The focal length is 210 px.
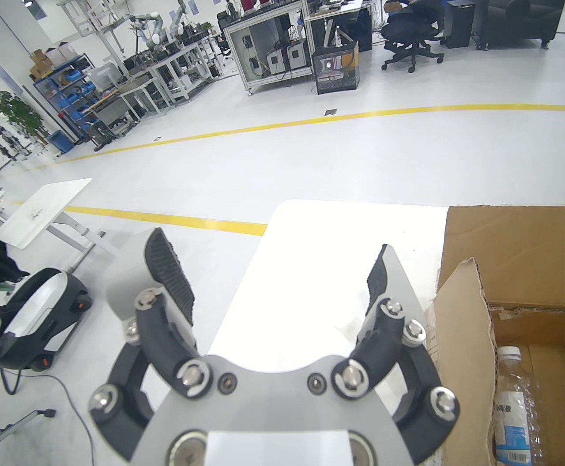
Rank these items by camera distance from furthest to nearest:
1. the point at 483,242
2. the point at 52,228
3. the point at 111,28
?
the point at 111,28 > the point at 52,228 > the point at 483,242

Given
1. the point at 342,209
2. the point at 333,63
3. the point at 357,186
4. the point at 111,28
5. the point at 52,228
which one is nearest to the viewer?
the point at 342,209

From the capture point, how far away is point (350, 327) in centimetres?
42.2

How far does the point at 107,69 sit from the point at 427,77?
18.158 feet

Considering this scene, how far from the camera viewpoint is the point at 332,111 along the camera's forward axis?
2181mm

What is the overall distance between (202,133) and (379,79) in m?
2.275

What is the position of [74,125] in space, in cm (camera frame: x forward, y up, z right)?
(468.9, 261.7, -481.6)

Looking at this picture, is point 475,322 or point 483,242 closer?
point 475,322

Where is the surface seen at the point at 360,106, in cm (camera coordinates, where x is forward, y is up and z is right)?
(209.0, 130.9, 87.1)

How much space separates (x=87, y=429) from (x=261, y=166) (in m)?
2.105

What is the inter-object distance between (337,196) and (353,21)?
2384 mm

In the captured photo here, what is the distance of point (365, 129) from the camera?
71.95 inches

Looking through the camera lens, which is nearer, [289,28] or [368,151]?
[368,151]

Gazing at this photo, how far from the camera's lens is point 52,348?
50.31 inches

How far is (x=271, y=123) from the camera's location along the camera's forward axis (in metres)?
2.393

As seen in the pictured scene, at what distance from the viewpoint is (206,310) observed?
4.021ft

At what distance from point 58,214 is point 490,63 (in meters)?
4.089

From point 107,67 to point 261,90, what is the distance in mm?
3445

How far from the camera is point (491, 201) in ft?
3.668

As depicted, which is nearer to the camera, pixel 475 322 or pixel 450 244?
pixel 475 322

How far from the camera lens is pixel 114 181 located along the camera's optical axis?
108.89 inches

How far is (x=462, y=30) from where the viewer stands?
220.6 cm

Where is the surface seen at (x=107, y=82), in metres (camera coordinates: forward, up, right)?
(3.939, 3.065, -3.373)
